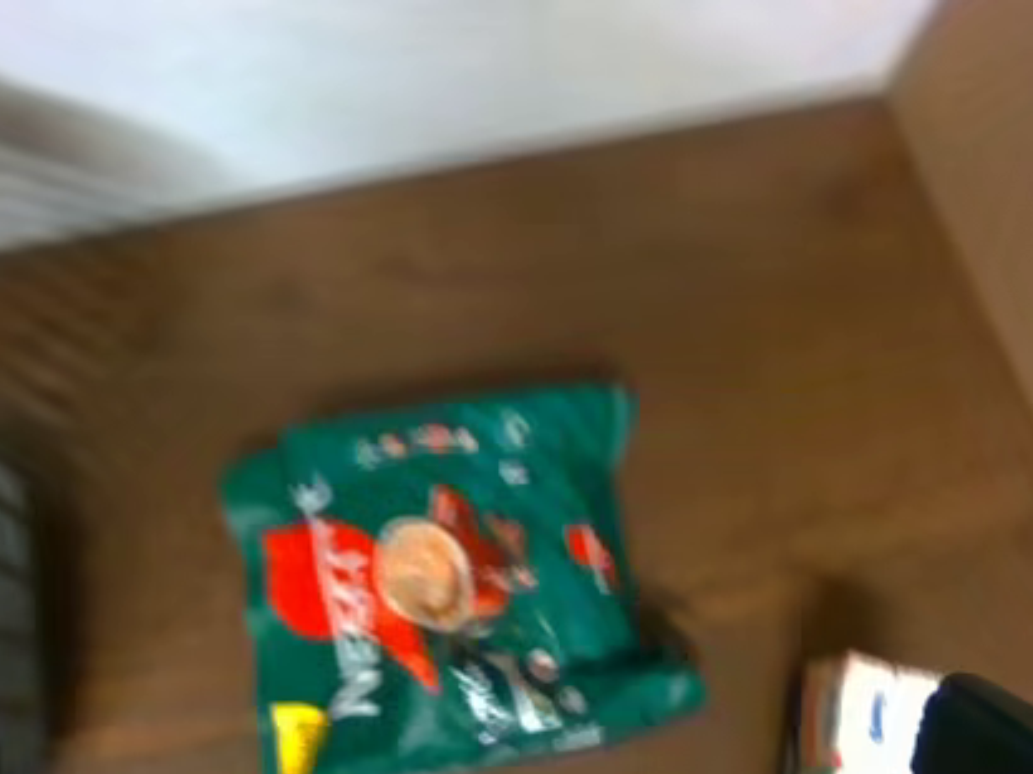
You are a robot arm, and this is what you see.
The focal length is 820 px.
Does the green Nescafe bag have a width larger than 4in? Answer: Yes.
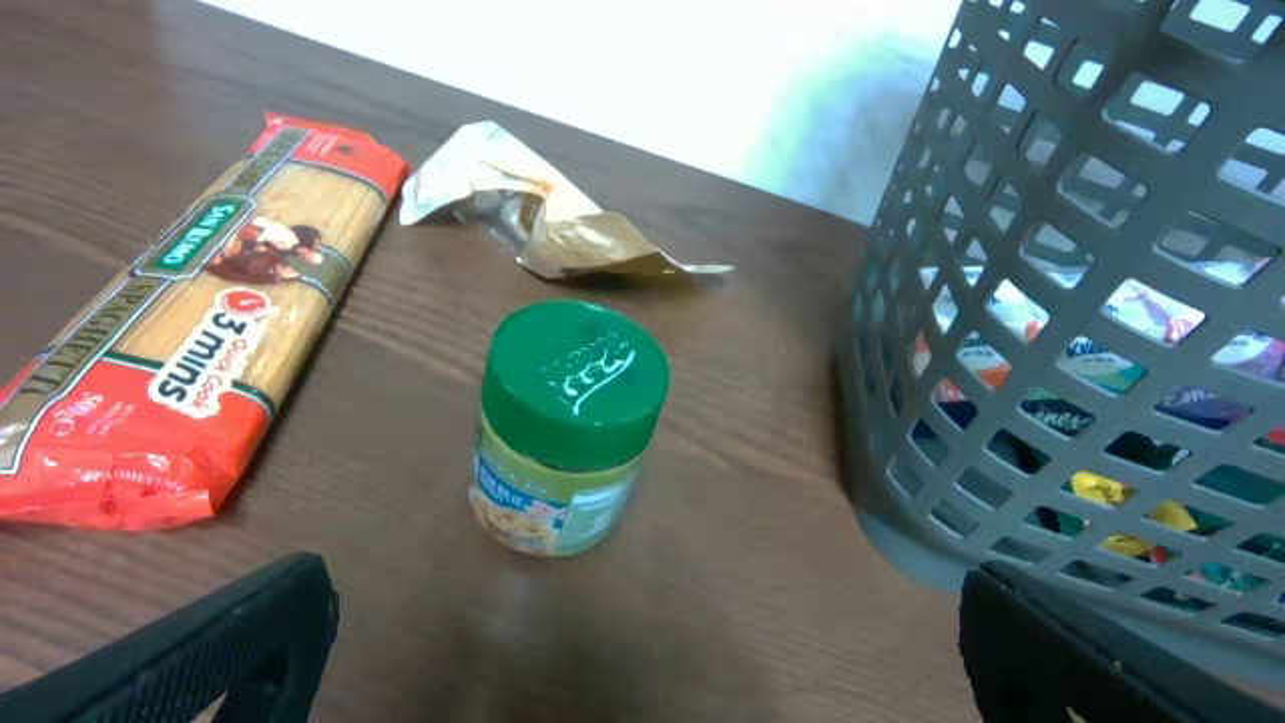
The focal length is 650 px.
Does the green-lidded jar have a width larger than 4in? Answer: No.
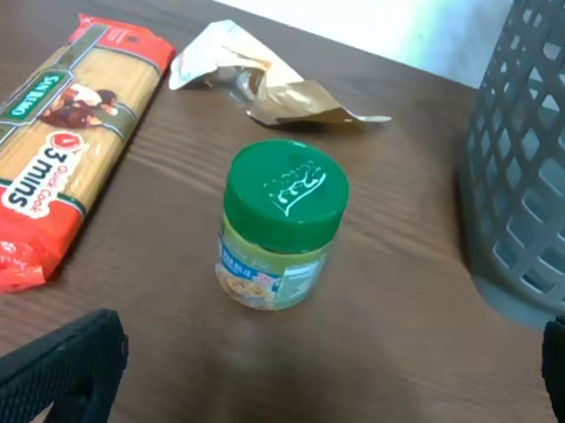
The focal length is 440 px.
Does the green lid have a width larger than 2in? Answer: Yes.
